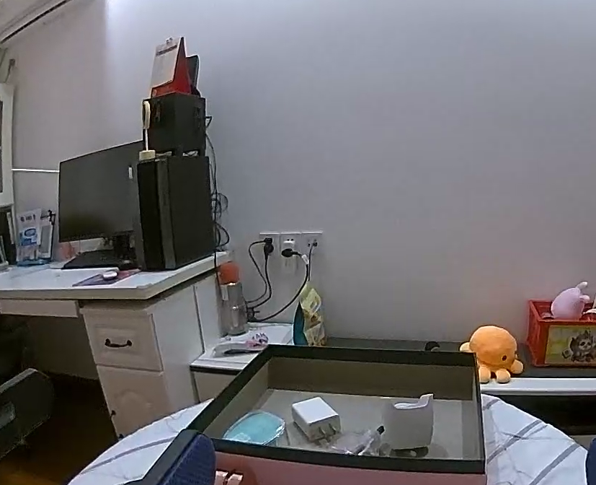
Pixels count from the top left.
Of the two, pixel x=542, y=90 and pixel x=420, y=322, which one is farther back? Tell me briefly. Between pixel x=420, y=322 and pixel x=542, y=90, the one that lies farther from the camera is pixel x=420, y=322.
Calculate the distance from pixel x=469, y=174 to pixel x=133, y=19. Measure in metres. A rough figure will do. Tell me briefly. The direct distance between pixel x=469, y=174 and pixel x=133, y=19 works out to 1.6 metres.
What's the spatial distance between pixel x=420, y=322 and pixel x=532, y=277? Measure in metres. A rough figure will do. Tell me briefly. The distance of pixel x=420, y=322 from pixel x=532, y=277 is about 0.4 metres.
